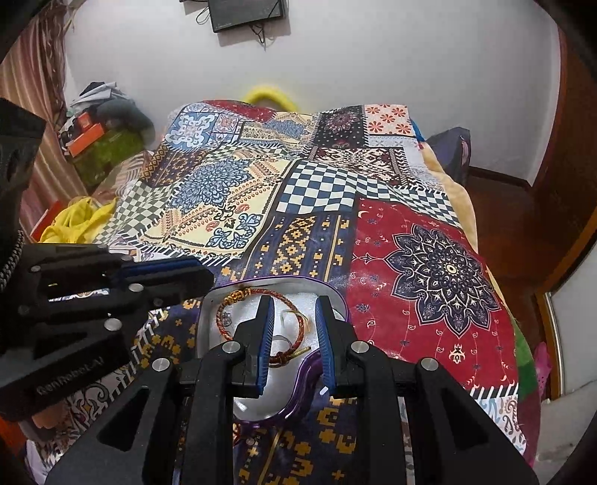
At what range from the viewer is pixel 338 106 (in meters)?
1.120

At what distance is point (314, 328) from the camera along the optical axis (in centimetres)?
13.4

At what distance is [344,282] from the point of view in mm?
176

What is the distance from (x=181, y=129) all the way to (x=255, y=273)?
0.526 m

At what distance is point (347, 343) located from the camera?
8.3 cm

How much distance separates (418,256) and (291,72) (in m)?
1.277

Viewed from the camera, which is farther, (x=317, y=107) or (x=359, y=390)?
(x=317, y=107)

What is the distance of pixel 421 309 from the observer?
0.144 metres

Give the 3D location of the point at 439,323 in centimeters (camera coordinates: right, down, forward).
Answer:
(10.6, 5.5, 13.4)

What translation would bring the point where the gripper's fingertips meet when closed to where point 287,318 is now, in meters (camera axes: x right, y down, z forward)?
(-0.003, 0.010, 0.014)

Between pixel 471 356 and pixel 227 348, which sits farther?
pixel 471 356

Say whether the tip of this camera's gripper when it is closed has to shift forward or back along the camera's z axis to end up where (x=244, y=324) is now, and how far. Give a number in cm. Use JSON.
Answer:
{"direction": "back", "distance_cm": 3.4}

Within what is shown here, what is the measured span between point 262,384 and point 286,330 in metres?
0.071

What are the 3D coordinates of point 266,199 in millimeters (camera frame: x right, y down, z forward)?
(-28, -55, 262)

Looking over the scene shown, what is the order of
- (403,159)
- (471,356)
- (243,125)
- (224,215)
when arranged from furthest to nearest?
1. (243,125)
2. (403,159)
3. (224,215)
4. (471,356)

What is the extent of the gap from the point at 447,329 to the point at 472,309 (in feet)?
0.106

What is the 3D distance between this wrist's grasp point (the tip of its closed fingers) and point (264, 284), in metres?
0.036

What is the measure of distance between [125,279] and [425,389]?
0.135 meters

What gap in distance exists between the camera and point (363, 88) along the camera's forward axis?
1.004 metres

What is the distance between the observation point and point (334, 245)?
202 mm

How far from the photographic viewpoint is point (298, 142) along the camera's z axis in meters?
0.511

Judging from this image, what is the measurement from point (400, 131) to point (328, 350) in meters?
0.589

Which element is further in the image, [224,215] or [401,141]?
[401,141]

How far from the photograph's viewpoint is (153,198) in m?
0.332

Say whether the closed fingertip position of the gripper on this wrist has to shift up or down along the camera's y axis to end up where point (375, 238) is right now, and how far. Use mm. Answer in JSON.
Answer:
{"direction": "up", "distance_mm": 44}

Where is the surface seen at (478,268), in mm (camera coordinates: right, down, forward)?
(185, 21, 170)

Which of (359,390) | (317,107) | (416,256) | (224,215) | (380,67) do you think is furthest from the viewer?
(317,107)
